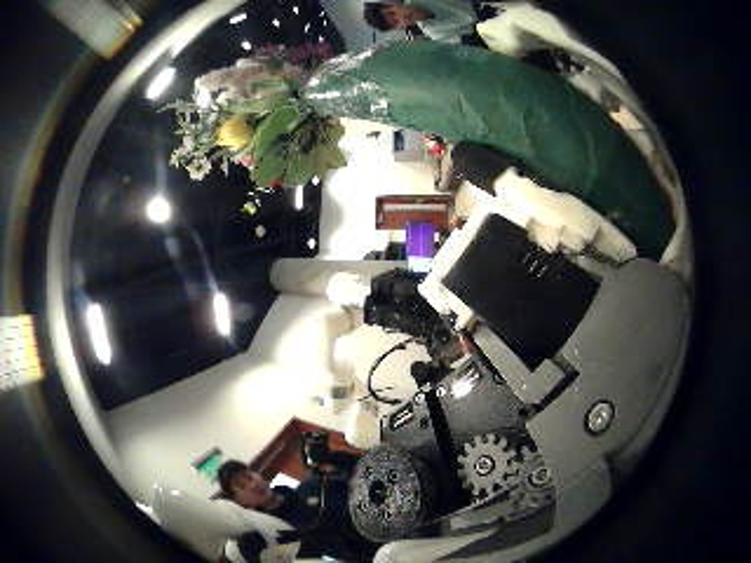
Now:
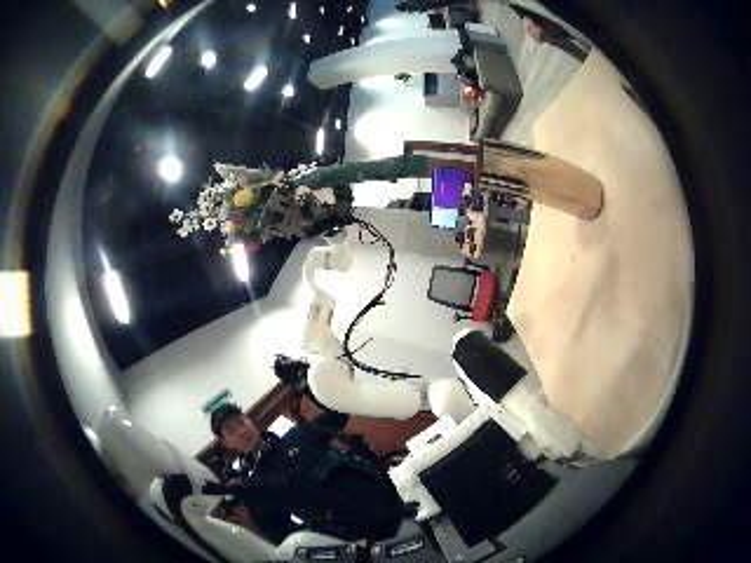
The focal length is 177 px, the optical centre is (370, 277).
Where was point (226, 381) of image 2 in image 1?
[215, 437]
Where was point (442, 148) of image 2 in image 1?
[412, 201]
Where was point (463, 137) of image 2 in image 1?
[429, 190]
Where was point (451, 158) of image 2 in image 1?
[421, 208]
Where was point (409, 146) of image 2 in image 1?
[382, 201]
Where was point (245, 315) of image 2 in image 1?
[225, 372]
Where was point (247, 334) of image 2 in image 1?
[230, 390]
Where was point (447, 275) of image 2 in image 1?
hidden
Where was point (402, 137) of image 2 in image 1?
[375, 193]
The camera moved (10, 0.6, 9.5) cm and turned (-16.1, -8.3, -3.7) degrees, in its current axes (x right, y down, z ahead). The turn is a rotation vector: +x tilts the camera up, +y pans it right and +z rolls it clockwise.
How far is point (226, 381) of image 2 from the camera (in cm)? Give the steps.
Match in image 1: (215, 437)
Lens distortion: too large to triangulate
Estimated depth ≈ 110.7 cm
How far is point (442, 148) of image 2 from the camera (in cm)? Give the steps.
Match in image 1: (412, 201)
Lens distortion: too large to triangulate
Estimated depth ≈ 309.8 cm
